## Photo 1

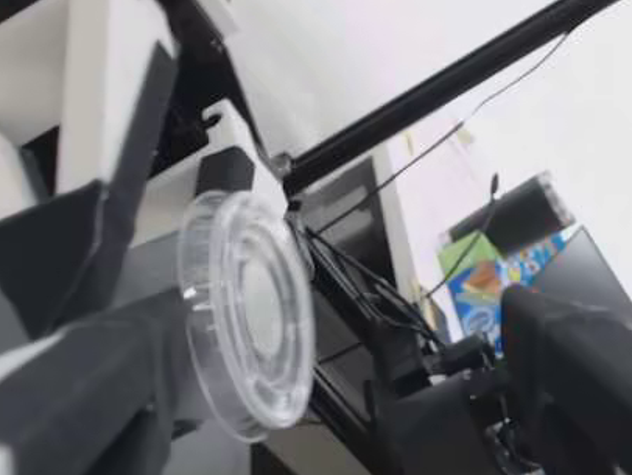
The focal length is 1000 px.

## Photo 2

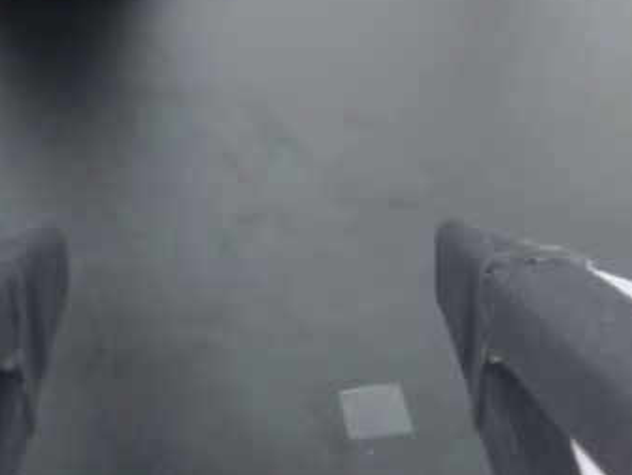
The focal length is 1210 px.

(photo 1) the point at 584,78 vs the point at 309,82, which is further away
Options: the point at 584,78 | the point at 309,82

the point at 584,78

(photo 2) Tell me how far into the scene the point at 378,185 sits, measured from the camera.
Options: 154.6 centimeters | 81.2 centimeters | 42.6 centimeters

42.6 centimeters

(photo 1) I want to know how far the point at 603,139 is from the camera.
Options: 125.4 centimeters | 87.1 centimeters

125.4 centimeters

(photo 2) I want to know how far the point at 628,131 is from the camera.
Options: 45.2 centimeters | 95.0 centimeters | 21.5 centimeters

45.2 centimeters

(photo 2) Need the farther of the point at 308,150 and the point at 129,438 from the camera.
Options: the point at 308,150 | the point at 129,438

the point at 308,150

